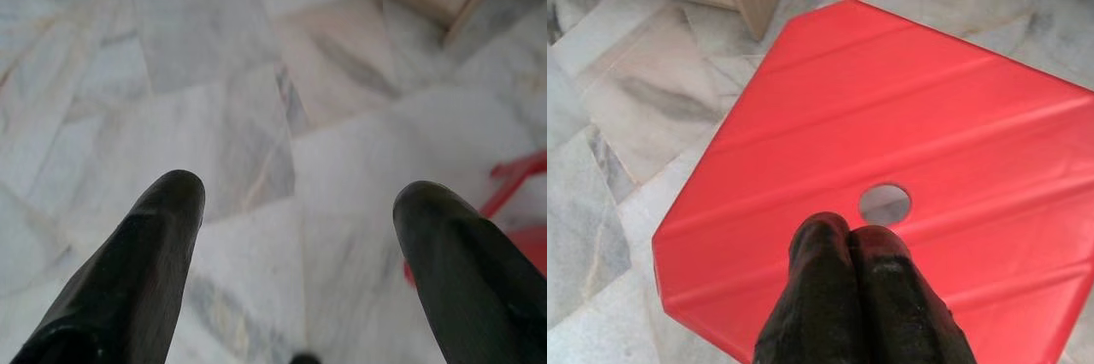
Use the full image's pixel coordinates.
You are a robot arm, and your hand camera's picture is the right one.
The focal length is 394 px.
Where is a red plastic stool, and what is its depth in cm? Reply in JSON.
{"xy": [934, 126], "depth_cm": 26.4}
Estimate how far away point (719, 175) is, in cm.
27.9
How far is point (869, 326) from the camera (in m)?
0.06
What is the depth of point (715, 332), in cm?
25.6
